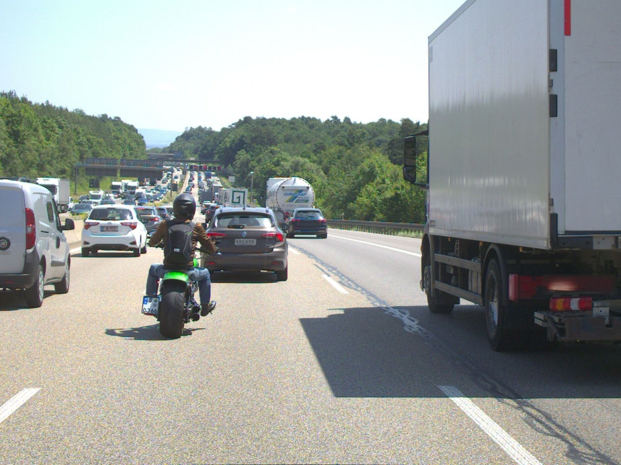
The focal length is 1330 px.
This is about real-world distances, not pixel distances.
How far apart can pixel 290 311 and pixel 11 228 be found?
13.6ft

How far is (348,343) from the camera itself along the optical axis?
49.6 feet

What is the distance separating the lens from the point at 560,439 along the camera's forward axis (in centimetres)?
898

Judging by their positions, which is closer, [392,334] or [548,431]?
[548,431]

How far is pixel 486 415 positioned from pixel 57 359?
4.95 metres

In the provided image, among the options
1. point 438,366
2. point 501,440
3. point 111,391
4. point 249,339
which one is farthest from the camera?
point 249,339

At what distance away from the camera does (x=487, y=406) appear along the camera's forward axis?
1045 centimetres

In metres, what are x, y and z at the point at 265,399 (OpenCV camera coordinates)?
(-0.36, 1.33, 10.62)

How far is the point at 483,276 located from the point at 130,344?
4926 mm

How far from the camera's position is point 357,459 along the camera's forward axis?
816 cm

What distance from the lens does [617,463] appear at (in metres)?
8.11

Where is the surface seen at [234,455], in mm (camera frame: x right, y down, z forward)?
(-468, 1360, 8139)

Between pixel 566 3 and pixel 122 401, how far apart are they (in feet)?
15.8

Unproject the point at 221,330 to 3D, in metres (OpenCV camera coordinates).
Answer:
(-1.10, 1.20, 16.41)

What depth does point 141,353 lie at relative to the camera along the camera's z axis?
45.1 feet

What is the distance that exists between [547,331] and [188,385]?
12.4 feet

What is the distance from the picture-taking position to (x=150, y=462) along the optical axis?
793cm

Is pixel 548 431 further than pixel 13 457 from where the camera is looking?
Yes

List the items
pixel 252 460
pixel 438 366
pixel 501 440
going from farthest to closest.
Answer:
pixel 438 366, pixel 501 440, pixel 252 460

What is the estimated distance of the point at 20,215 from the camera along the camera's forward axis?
726 inches

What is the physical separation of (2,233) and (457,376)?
8354mm

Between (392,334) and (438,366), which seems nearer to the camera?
(438,366)

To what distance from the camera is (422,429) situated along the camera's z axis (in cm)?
925
